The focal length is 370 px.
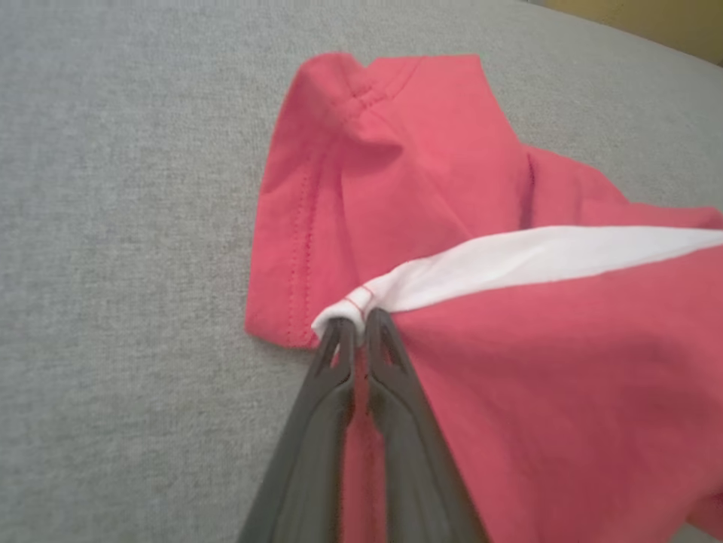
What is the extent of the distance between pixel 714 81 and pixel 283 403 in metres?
0.501

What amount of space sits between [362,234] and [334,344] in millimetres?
36

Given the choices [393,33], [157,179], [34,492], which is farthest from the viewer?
[393,33]

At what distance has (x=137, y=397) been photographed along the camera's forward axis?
0.095 metres

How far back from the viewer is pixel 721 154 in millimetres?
253

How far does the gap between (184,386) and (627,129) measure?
27.5cm

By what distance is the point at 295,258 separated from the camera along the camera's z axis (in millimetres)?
111

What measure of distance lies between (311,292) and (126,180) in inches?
2.94

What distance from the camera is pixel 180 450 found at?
92 millimetres

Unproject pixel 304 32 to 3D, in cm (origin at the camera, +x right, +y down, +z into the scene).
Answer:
(-2.9, -12.1, 18.9)

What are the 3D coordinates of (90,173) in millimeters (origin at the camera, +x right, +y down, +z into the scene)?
(-90, -33, 120)

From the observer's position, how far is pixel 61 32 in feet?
0.492

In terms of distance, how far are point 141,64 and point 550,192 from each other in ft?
0.572

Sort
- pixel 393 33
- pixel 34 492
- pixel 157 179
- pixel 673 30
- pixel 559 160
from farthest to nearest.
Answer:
1. pixel 673 30
2. pixel 393 33
3. pixel 559 160
4. pixel 157 179
5. pixel 34 492

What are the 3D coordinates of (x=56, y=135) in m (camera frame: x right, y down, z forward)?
(-0.105, -0.047, 0.124)

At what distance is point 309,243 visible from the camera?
11.2 centimetres

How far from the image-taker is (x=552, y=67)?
9.55 inches

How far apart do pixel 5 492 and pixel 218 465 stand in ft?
0.159

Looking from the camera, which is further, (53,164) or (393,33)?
(393,33)

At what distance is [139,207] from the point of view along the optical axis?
0.119 metres

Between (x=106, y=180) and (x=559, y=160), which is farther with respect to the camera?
(x=559, y=160)

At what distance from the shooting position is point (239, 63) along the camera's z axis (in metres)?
0.165

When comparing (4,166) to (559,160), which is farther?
(559,160)
